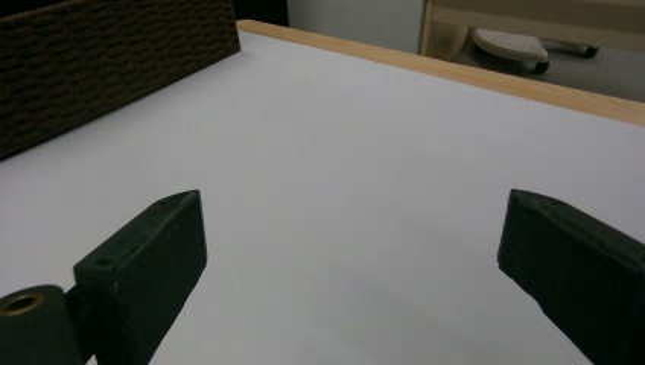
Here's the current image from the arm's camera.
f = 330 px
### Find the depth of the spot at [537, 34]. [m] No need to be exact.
1.21 m

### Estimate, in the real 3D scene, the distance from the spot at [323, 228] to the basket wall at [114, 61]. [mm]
342 mm

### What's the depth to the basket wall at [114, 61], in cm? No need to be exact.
40 cm

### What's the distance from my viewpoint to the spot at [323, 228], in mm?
260 mm

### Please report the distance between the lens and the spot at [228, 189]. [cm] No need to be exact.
30 cm

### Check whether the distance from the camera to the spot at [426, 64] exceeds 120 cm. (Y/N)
N

